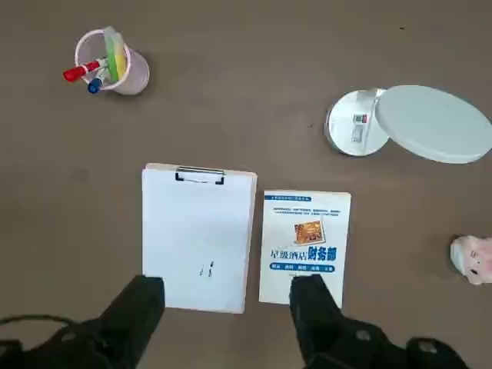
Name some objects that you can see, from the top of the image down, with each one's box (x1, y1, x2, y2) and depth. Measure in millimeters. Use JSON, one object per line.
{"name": "pink pen holder", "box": [75, 29, 149, 95], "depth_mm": 472}
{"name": "red marker", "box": [63, 58, 108, 82], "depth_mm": 431}
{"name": "blue marker", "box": [88, 68, 108, 94], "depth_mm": 445}
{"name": "white clipboard", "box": [142, 164, 257, 314], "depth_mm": 603}
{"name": "white book", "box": [259, 191, 351, 308], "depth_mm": 594}
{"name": "pink pig figurine", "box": [450, 236, 492, 285], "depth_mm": 546}

